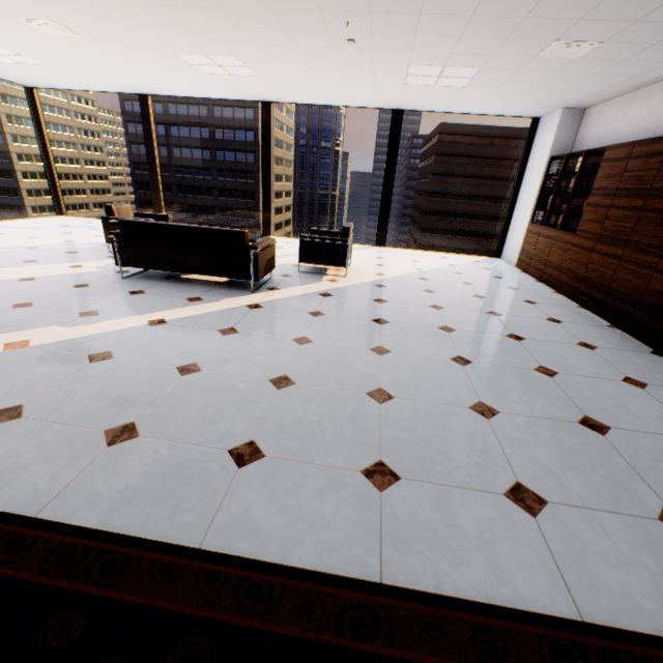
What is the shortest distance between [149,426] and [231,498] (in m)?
0.77

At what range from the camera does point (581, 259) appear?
507 centimetres

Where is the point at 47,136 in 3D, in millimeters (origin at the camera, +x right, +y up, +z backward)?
(-7379, 5067, -8602)

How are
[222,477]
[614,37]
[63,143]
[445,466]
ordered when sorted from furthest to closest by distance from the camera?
[63,143], [614,37], [445,466], [222,477]

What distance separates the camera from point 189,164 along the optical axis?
210 feet

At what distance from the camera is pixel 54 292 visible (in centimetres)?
389

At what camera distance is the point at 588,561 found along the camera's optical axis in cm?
144

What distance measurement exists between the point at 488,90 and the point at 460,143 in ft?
195

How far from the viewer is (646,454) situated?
210 centimetres

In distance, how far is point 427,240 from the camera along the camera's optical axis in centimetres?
6178

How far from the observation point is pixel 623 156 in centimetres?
446

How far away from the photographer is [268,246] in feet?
14.7

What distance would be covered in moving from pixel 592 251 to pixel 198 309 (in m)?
5.51

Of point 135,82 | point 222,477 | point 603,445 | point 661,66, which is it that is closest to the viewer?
point 222,477

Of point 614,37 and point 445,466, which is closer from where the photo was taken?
point 445,466

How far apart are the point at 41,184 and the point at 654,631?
10441cm

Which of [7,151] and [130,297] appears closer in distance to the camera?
[130,297]

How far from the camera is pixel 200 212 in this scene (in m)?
67.3

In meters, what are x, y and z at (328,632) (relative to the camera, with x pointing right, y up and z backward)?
(-0.01, -1.03, -1.14)

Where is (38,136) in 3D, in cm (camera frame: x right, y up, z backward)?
(-751, 501, -851)

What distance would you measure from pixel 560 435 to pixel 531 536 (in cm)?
94

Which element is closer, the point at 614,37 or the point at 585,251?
the point at 614,37

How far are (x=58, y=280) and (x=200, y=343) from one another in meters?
2.80
